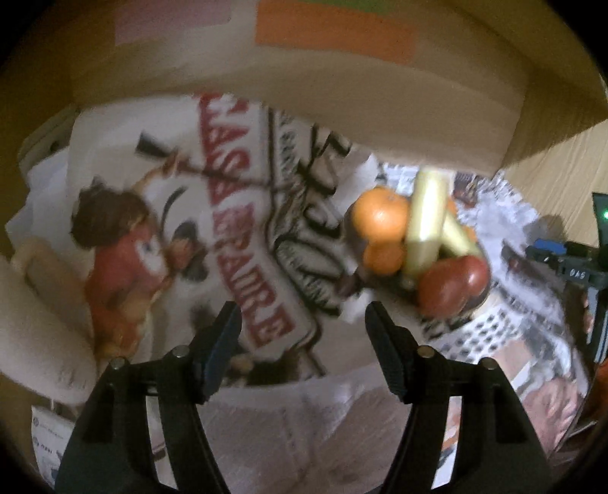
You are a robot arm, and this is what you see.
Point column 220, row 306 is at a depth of 18.8 cm.
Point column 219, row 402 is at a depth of 12.6 cm.
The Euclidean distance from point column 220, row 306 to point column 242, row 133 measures 14.3 cm.
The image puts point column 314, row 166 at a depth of 21.7 cm.
